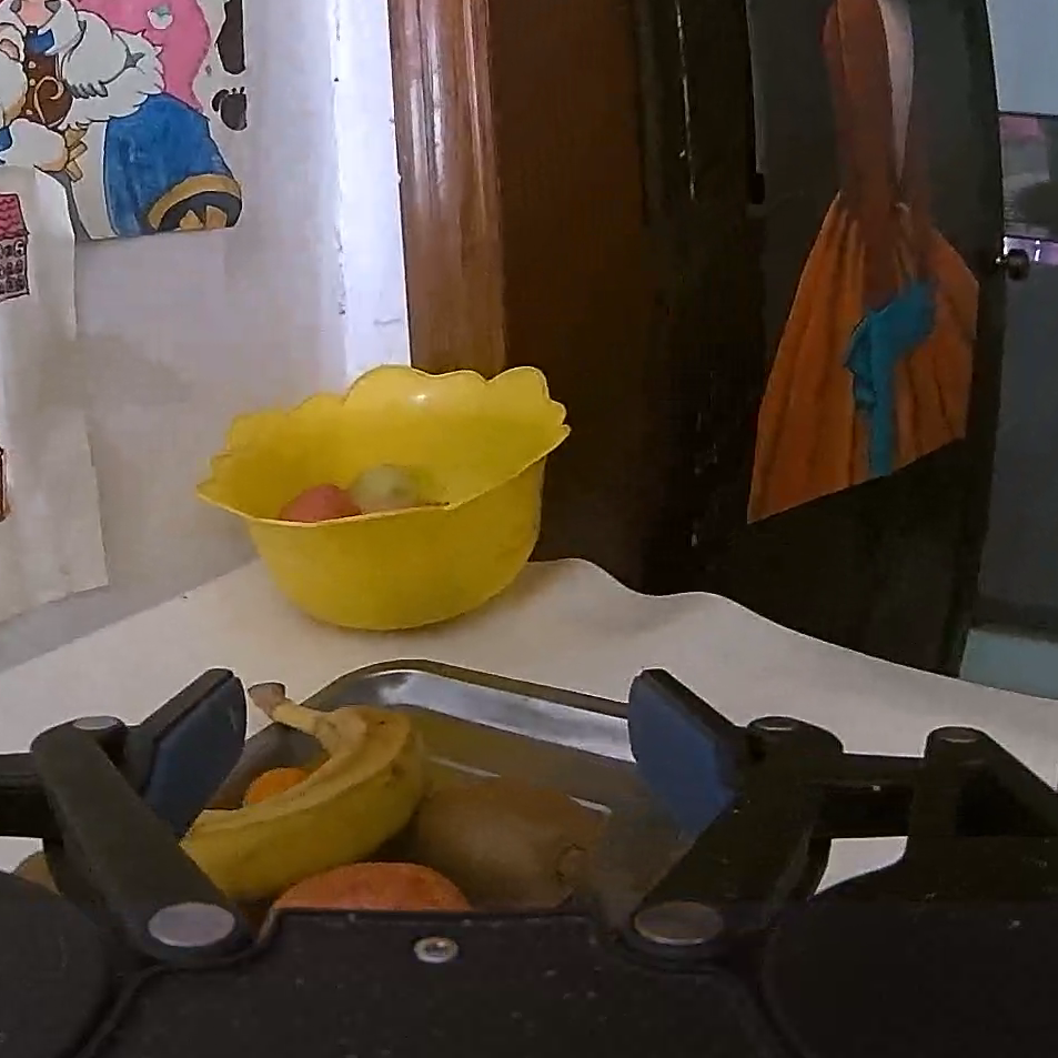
Estimate the width of the yellow bowl seen at (395,530): is it below 0.084 m? Write 1 for yes and 0 for no. -> 0
If the robot picked up the banana, would it need to carry it left or right to reach the kiwi? -> right
If you start at the banana and move toward the yellow bowl seen at (395,530) in the picture, do you go down or up? -> up
depth check: moving the banana to the yellow bowl seen at (395,530), does it go closer to the camera or farther from it? -> farther
With the kiwi as the fixed target, is the yellow bowl seen at (395,530) moved down or up in the image? -> down
